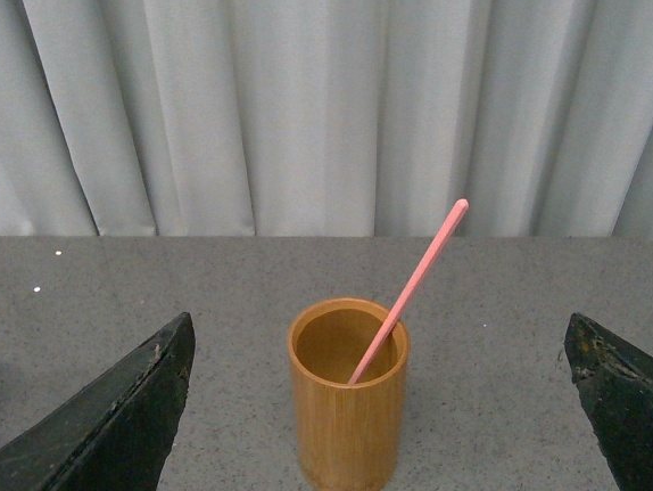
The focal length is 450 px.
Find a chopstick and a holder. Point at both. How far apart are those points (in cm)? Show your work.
Chopstick: at (407, 292), depth ≈ 30.3 cm
Holder: at (349, 428), depth ≈ 28.7 cm
Difference across the image ≈ 9.3 cm
Depth difference = 30.3 − 28.7 = 1.6 cm
Total distance = √(difference across the image² + depth difference²) = √(9.3² + 1.6²) = 9.4 cm
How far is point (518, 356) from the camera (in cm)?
45.1
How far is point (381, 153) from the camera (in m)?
0.61
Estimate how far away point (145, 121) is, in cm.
57.2
